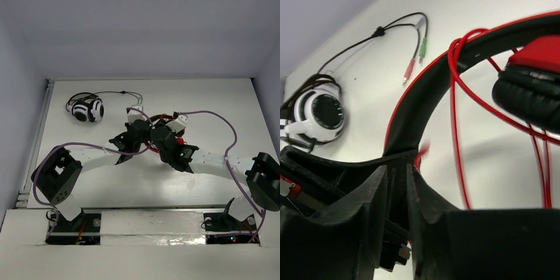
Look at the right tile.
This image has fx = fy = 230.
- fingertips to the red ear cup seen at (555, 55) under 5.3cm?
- No.
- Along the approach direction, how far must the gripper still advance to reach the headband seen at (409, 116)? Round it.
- 6cm forward.
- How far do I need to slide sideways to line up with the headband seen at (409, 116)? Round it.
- Looks like 1cm to the right.
